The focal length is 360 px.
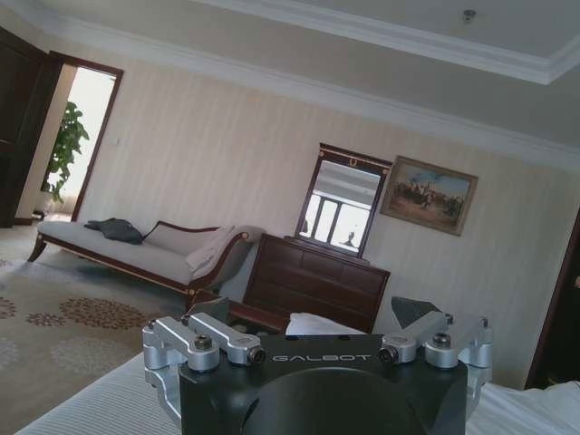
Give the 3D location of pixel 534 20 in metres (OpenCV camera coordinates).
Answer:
(1.460, -1.216, 2.138)

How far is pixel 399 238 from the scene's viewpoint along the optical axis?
138.01 inches

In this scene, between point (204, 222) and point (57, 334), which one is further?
point (204, 222)

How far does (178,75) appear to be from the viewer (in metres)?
3.80

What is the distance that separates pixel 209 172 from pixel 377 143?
5.705 ft

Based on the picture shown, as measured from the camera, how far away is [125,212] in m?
3.78

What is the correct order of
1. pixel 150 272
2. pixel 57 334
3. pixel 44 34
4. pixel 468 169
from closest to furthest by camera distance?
pixel 57 334, pixel 150 272, pixel 468 169, pixel 44 34

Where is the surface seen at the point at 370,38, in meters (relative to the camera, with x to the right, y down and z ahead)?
(0.572, -1.340, 2.592)

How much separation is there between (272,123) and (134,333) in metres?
2.36

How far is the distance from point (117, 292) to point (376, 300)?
2194 millimetres

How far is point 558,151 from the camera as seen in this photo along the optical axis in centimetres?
338.1

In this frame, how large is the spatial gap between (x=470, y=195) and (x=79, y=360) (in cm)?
340.4

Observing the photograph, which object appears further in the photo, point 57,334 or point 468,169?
point 468,169

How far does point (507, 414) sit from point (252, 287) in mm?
2250

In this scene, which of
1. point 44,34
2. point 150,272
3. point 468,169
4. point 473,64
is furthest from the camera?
point 44,34

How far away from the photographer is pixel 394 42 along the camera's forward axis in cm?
258.2

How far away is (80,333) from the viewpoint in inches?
83.71

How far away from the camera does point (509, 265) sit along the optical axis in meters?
3.38

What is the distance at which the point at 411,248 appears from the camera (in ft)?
11.44

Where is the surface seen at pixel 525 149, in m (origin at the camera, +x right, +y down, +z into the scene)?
(2.248, -0.696, 3.415)

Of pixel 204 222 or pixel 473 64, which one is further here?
pixel 204 222

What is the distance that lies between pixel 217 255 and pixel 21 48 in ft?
9.72

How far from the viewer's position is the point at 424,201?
3486mm
